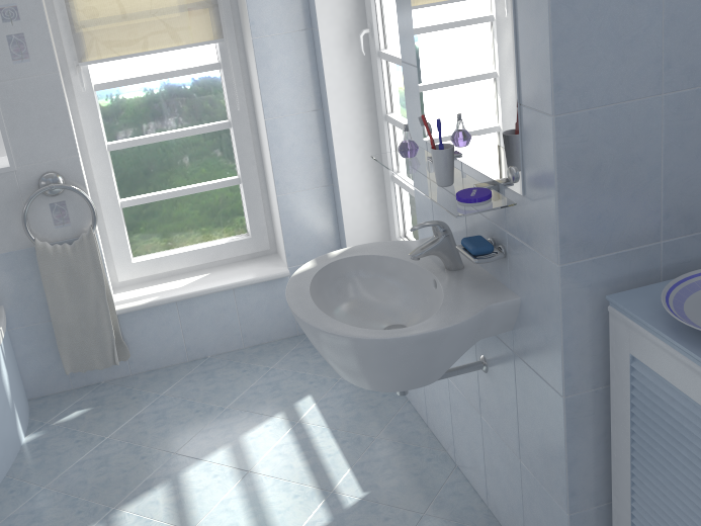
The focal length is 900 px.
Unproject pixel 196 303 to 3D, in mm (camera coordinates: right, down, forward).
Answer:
(-668, 178, 3875)

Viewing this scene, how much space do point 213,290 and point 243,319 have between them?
21 centimetres

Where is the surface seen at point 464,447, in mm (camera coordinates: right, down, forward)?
(366, 592, 2898)

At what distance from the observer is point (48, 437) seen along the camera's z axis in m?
3.49

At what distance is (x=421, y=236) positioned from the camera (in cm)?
285

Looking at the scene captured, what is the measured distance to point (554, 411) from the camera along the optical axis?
216cm

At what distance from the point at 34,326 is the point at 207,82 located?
1253 mm

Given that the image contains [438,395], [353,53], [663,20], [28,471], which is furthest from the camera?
[353,53]

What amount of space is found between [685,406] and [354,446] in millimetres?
1586

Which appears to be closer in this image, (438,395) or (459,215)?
(459,215)

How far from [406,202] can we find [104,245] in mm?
1333

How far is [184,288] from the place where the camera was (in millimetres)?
3860

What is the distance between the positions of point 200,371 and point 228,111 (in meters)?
1.13

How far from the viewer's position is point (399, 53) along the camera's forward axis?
3314 millimetres

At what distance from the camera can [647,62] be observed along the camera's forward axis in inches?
73.7

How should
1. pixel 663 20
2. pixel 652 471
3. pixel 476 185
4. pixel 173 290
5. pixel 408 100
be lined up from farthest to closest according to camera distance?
pixel 173 290 → pixel 408 100 → pixel 476 185 → pixel 652 471 → pixel 663 20

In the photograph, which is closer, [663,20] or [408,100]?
[663,20]

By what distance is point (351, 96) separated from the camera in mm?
3666

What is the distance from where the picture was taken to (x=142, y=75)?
3688 millimetres

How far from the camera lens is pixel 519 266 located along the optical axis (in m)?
2.18

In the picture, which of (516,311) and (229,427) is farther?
(229,427)

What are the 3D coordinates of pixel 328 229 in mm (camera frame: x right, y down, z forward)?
(-98, -149, 3937)

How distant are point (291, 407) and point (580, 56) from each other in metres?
2.06
